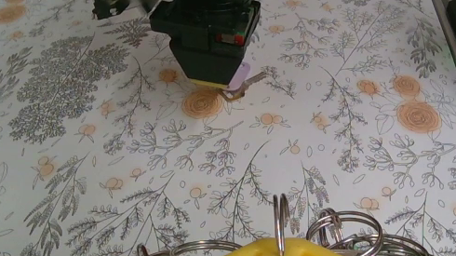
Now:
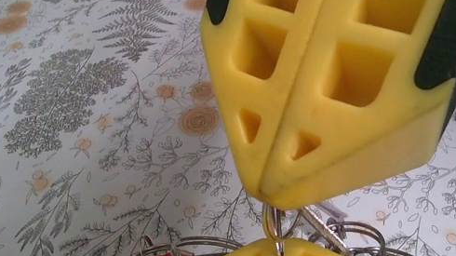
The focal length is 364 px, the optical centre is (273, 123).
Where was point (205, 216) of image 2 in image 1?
[211, 196]
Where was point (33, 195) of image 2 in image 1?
[40, 180]
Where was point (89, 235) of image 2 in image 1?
[97, 218]
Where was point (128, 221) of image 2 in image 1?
[135, 203]
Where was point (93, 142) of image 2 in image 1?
[97, 127]
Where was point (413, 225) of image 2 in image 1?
[420, 200]
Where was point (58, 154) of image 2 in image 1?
[62, 139]
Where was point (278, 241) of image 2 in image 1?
on the gripper
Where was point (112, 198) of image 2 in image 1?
[118, 181]
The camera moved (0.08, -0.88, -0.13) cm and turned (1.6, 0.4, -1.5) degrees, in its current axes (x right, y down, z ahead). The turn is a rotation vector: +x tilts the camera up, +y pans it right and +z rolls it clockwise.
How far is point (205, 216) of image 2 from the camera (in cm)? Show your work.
In image 1: (211, 196)
Lens distortion: small
Without the rotation = (211, 196) rotated by (-1.6, -0.4, 1.5) degrees = (206, 205)
Shift in y = 205 − 216 = -11 px
Pixels from centre = 205 − 123 = 82 px
Depth = (focal length × move down − pixels from centre × move ahead) ÷ shift = (364 × (-0.88) − 82 × (-0.13)) ÷ (-11) = (-320.32 − (-10.66)) ÷ (-11) = -309.66 ÷ (-11) = 28.2 cm
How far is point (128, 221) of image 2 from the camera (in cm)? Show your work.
In image 1: (135, 203)
Lens distortion: small
Without the rotation = (135, 203) rotated by (-1.6, -0.4, 1.5) degrees = (129, 210)
Shift in y = 210 − 221 = -11 px
Pixels from centre = 210 − 123 = 87 px
Depth = (focal length × move down − pixels from centre × move ahead) ÷ shift = (364 × (-0.88) − 87 × (-0.13)) ÷ (-11) = (-320.32 − (-11.31)) ÷ (-11) = -309.01 ÷ (-11) = 28.1 cm
